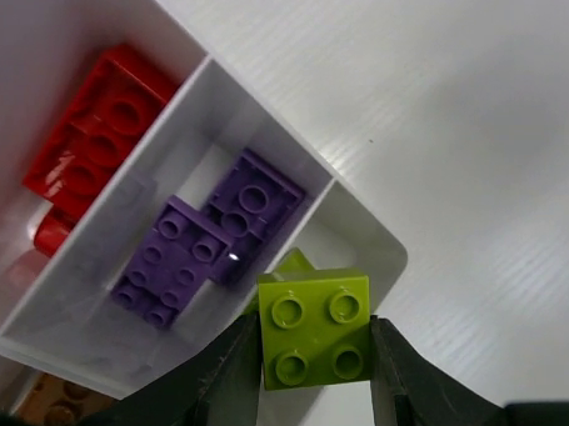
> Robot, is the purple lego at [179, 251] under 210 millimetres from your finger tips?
Yes.
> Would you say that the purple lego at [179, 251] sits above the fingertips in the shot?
Yes.
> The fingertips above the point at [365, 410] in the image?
Yes.
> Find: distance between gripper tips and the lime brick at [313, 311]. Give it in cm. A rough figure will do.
1 centimetre in a straight line.
